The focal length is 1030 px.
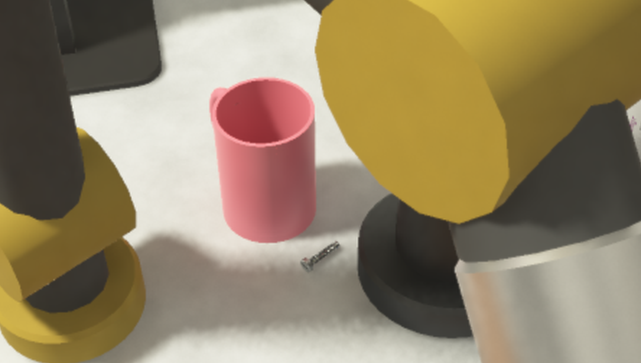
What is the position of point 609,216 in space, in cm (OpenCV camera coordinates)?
(9.4, 1.1, 34.3)

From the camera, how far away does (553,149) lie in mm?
339

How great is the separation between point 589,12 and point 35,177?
409mm

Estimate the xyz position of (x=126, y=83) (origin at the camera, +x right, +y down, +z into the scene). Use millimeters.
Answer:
(-185, -94, 967)

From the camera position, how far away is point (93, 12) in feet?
3.420

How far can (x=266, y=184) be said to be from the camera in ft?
2.584

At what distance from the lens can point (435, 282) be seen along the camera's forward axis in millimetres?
764

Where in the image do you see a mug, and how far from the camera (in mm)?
(266, 172), 779 mm

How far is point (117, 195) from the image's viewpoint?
70.0 centimetres

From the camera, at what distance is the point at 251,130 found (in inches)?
33.36

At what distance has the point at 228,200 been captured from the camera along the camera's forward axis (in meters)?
0.821

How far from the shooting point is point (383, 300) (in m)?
0.771
